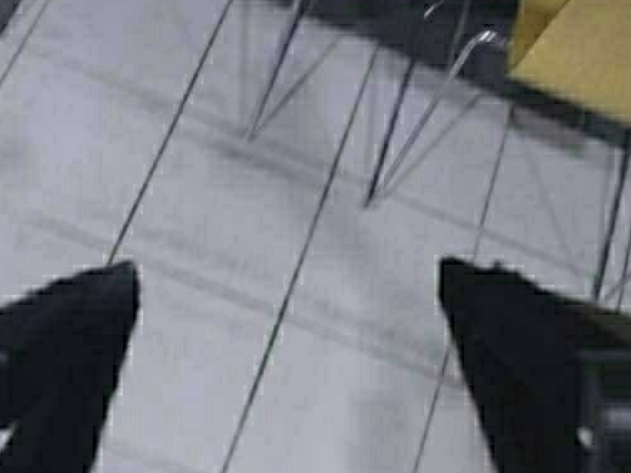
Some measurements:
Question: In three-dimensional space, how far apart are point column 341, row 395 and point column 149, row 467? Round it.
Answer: 31 centimeters

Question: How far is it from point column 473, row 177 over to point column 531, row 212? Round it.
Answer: 12 centimeters

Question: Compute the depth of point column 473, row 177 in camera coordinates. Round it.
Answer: 146 centimeters

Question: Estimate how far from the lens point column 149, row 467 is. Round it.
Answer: 119 centimeters

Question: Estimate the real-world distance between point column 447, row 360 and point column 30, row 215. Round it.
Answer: 69 centimeters

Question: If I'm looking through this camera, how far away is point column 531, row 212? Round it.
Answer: 146 centimeters

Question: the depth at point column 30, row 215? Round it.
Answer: 126 centimeters

